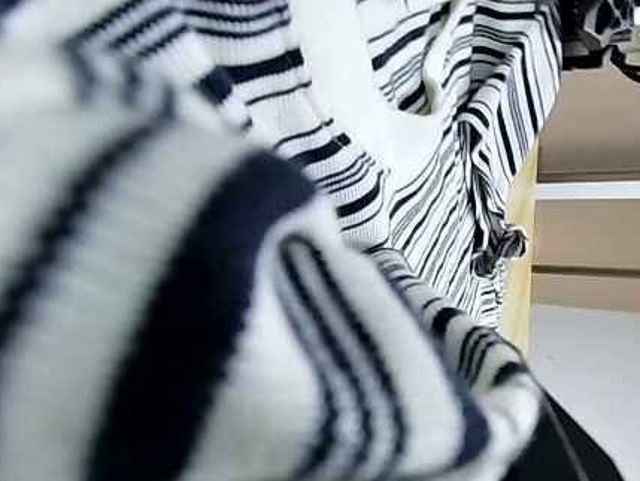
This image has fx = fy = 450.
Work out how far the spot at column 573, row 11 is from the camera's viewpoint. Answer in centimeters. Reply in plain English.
Its depth is about 31.0 centimetres.

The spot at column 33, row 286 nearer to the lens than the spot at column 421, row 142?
yes

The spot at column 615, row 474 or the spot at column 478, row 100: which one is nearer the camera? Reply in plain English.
The spot at column 615, row 474, by the look of it.

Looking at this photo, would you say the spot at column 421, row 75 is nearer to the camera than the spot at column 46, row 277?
no

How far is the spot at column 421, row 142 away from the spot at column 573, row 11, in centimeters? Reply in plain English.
Looks like 24.8 centimetres.

